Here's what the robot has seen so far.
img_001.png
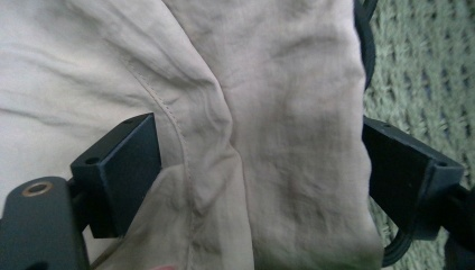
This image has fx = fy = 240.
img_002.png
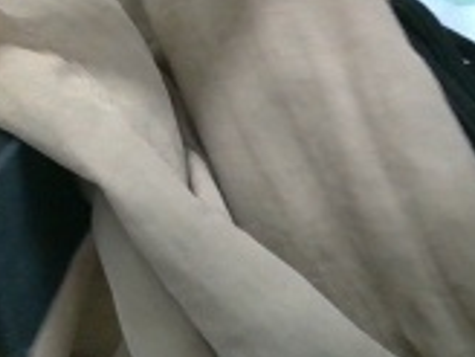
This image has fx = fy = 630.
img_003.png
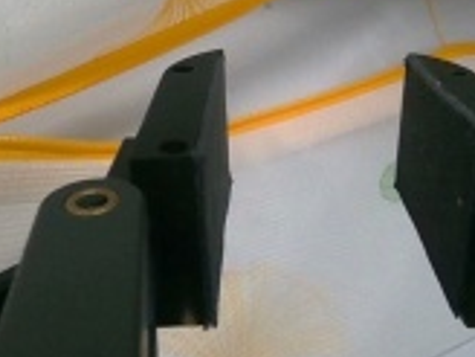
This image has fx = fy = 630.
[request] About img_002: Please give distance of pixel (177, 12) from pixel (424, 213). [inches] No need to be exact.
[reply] 2 inches
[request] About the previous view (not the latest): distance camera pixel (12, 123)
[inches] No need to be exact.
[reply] 3 inches
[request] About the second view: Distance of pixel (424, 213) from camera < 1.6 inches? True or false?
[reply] false
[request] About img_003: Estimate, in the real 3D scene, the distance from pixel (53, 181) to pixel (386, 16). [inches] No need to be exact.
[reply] 5 inches
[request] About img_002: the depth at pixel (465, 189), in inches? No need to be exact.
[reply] 3 inches
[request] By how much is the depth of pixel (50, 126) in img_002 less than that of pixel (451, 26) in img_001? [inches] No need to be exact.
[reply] 2 inches
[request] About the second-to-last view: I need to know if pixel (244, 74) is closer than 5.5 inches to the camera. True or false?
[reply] true
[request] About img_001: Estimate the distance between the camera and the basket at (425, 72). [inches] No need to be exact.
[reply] 5 inches
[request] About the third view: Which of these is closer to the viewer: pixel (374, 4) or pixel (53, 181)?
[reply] pixel (53, 181)
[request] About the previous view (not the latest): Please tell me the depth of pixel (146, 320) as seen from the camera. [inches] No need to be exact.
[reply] 3 inches
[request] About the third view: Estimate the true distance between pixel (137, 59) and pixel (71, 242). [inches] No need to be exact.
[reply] 5 inches
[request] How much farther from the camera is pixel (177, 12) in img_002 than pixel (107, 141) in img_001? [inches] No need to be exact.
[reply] 1 inch
